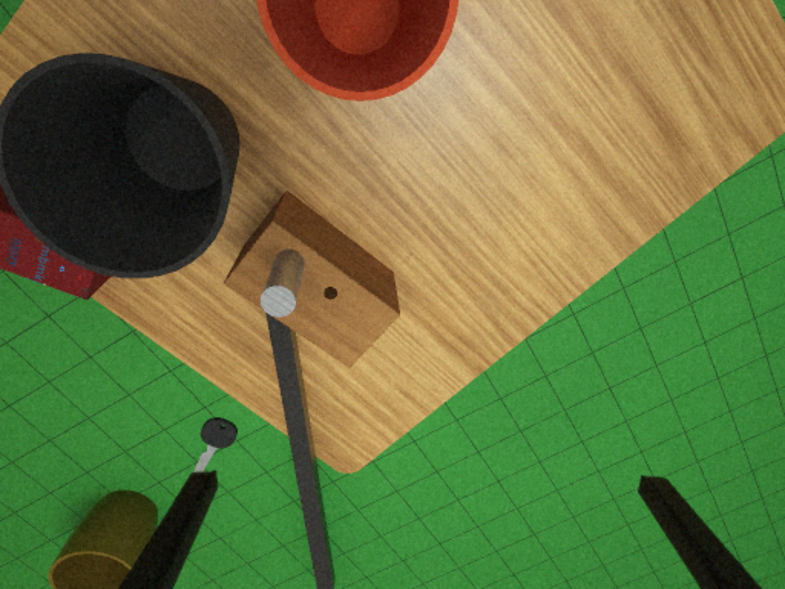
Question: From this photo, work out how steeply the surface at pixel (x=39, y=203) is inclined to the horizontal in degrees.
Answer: around 81 deg

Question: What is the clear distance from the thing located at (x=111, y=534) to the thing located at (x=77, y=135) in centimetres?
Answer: around 21.0cm

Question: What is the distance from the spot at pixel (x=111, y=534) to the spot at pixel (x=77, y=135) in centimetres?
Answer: around 25.2cm

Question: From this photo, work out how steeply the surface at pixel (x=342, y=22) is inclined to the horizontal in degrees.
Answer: around 0 deg

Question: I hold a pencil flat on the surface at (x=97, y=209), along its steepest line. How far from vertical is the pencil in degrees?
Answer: around 9 deg

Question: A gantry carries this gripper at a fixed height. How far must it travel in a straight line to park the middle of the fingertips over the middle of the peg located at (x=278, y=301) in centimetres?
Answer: around 4.9cm

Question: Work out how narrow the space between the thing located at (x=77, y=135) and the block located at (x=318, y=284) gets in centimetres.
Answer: around 2.0cm

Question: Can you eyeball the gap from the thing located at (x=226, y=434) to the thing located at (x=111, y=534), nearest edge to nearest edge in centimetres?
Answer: around 4.1cm

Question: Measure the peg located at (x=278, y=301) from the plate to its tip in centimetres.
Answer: around 4.2cm

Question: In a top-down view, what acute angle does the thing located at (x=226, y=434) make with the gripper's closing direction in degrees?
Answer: around 60 deg

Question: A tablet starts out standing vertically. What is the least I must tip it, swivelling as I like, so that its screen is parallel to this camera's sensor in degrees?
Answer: around 64 deg

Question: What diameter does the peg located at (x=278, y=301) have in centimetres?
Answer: around 1.4cm

